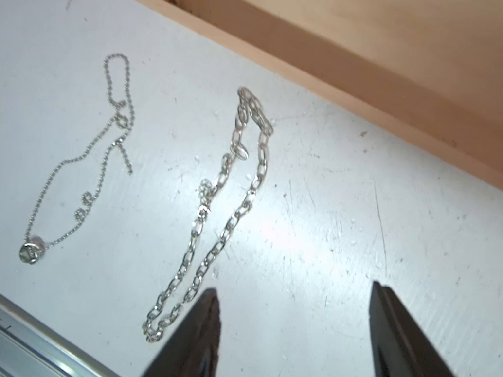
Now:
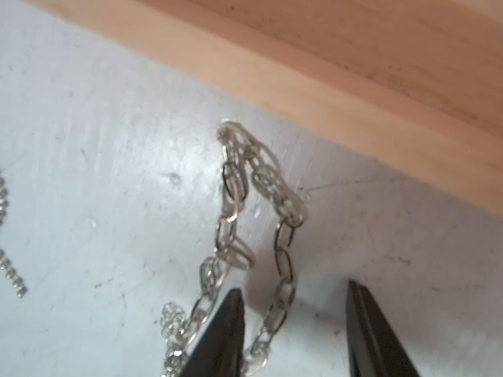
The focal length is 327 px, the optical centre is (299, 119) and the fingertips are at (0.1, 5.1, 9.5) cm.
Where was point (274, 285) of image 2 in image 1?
[256, 166]
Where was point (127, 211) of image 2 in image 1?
[191, 130]
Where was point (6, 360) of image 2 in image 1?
[111, 215]
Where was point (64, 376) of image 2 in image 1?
[141, 225]
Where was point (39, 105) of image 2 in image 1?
[158, 76]
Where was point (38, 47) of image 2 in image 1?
[164, 50]
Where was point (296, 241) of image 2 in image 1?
[268, 143]
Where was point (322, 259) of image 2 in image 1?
[279, 155]
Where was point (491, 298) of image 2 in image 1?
[355, 176]
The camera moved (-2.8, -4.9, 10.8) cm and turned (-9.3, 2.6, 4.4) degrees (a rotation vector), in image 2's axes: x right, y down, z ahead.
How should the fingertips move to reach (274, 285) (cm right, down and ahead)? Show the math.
Same point in image 1: (256, 166)
Lens distortion: small
Without the rotation = (256, 166) rotated by (9.3, -2.6, -4.4) degrees = (243, 116)
Shift in y = 116 - 285 = -169 px
Pixels from centre = 116 - 119 = -3 px
Depth = (focal length * move down - pixels from centre * move ahead) / shift = (327 * (-4.9) - (-3) * 10.8) / (-169) = (-1602.3 - (-32.4)) / (-169) = -1569.9 / (-169) = 9.3 cm
Right of the camera ≈ -0.7 cm
Down from the camera ≈ 4.4 cm
Offset = (right, down, depth) - fingertips = (-0.7, 4.4, 9.3) - (0.1, 5.1, 9.5) = (-0.8, -0.7, -0.2) cm
If I closed now, would that point be between the fingertips? yes
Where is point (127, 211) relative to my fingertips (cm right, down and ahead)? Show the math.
Same point in image 1: (191, 130)
Lens distortion: small
Without the rotation = (191, 130) rotated by (9.3, -2.6, -4.4) degrees = (173, 86)
Shift in y = 86 - 211 = -125 px
Pixels from centre = 86 - 119 = -33 px
Depth = (focal length * move down - pixels from centre * move ahead) / shift = (327 * (-4.9) - (-33) * 10.8) / (-125) = (-1602.3 - (-356.4)) / (-125) = -1245.9 / (-125) = 10.0 cm
Right of the camera ≈ -5.2 cm
Down from the camera ≈ 2.6 cm
Offset = (right, down, depth) - fingertips = (-5.2, 2.6, 10.0) - (0.1, 5.1, 9.5) = (-5.3, -2.5, 0.5) cm
If I closed now, would that point be between the fingertips? no
